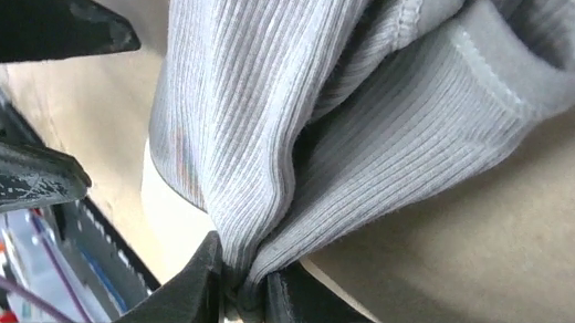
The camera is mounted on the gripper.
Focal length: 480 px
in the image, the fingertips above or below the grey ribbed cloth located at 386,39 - Below
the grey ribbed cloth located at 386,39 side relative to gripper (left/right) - Right
